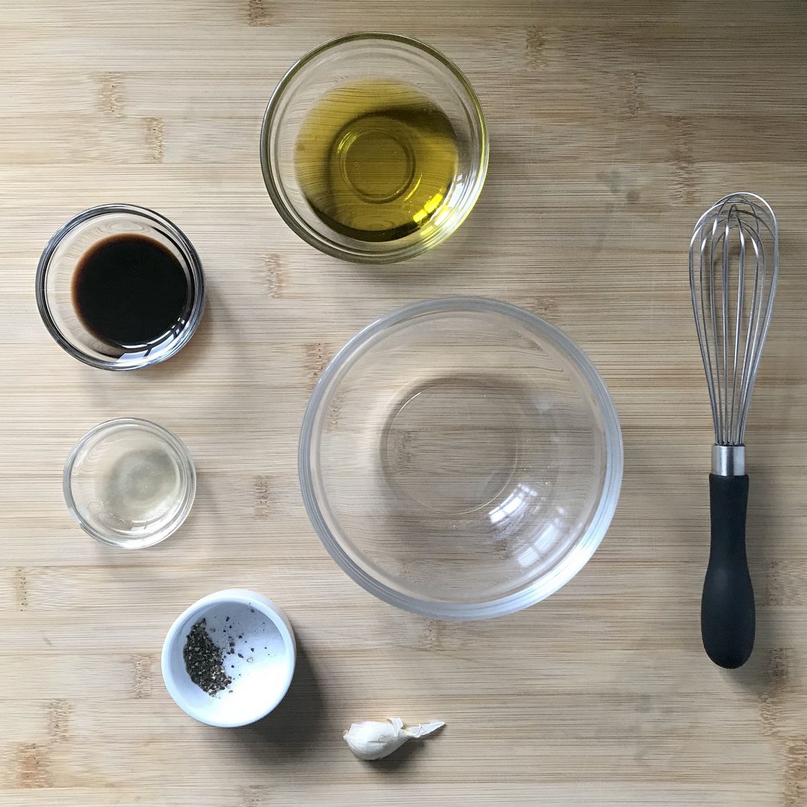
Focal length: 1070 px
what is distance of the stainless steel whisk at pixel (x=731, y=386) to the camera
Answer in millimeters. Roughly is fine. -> 522mm.
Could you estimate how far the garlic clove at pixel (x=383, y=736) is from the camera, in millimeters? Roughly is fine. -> 508mm.
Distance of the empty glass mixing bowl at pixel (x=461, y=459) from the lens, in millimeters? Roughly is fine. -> 518mm.
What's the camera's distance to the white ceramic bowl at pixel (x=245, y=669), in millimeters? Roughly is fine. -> 512mm.
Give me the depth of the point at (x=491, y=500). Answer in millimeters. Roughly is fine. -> 525mm.
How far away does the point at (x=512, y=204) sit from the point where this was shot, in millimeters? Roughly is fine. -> 508mm.
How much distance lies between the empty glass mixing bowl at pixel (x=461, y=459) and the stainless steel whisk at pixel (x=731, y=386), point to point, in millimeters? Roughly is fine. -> 136mm.
